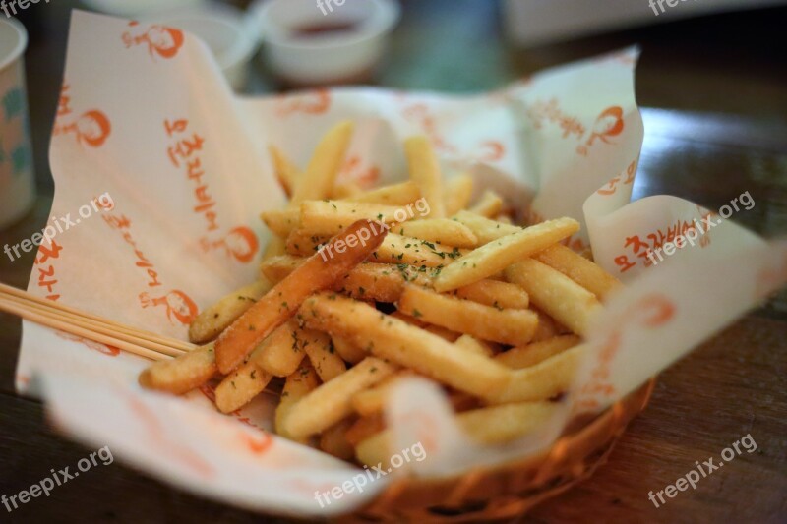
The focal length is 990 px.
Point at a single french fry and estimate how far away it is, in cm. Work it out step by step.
Position in the image: (405, 344)
Edges: (305, 303), (506, 385)
Span in pixels = √((506 − 305)² + (385 − 303)²) = 217 px
Physical span ≈ 7.5 cm
Depth = focal length × physical span / span in pixels = 990 × 7.5 / 217 = 34.2 cm
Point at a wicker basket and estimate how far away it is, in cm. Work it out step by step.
Position in the image: (509, 477)
Edges: (343, 521), (647, 400)
Span in pixels = √((647 − 343)² + (521 − 400)²) = 327 px
Physical span ≈ 10.3 cm
Depth = focal length × physical span / span in pixels = 990 × 10.3 / 327 = 31.2 cm
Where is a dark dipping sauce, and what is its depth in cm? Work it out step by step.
Position in the image: (325, 29)
Edges: (292, 32), (359, 24)
Span in pixels = √((359 − 292)² + (32 − 24)²) = 67 px
Physical span ≈ 4.5 cm
Depth = focal length × physical span / span in pixels = 990 × 4.5 / 67 = 66.5 cm
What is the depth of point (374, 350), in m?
0.35
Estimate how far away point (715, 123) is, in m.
0.57
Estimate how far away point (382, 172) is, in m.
0.52
